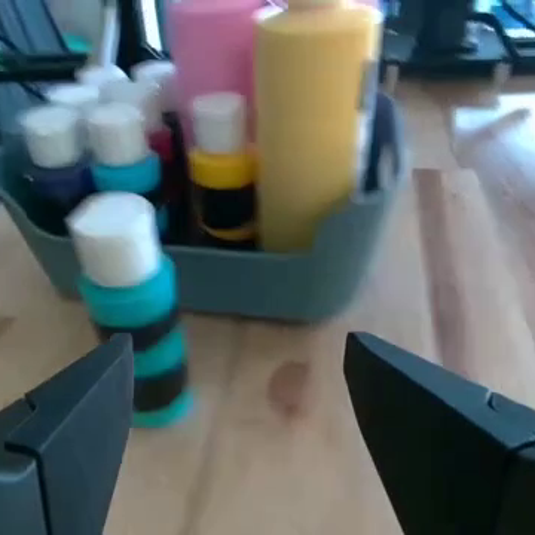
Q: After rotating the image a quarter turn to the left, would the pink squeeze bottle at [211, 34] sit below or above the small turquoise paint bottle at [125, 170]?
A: above
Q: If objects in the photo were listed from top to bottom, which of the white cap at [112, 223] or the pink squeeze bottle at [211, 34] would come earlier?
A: the pink squeeze bottle
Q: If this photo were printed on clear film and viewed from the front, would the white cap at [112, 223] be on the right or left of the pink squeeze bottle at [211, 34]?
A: left
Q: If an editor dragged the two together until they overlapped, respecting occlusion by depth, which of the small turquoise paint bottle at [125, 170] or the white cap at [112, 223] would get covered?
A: the small turquoise paint bottle
